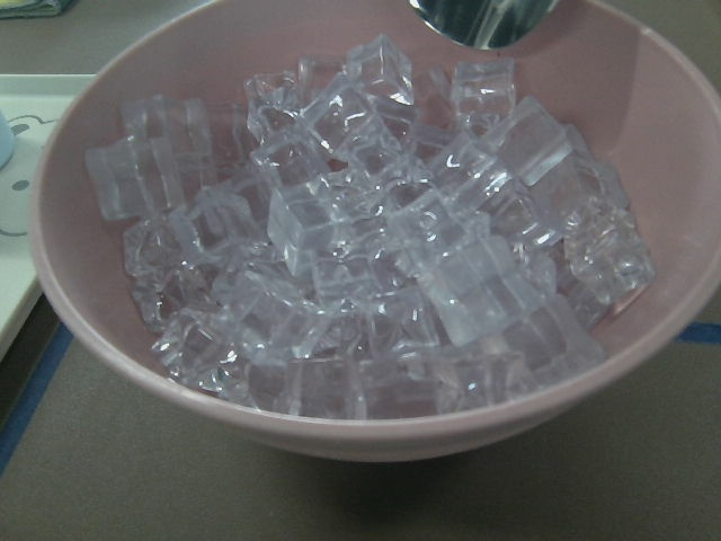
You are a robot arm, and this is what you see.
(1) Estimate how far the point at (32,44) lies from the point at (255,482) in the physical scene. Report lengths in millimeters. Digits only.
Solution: 391
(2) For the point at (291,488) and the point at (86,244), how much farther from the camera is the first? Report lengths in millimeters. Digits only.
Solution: 25
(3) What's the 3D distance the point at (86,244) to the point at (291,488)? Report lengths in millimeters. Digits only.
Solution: 108
